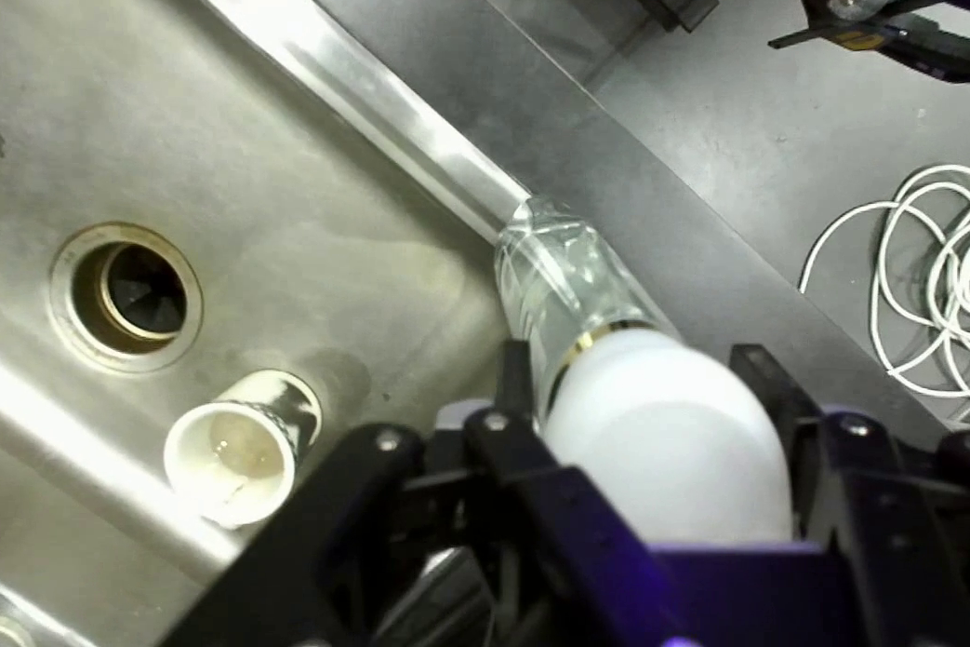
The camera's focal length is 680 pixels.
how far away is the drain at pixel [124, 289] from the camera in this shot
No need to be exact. 54cm
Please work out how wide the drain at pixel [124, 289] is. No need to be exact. 11cm
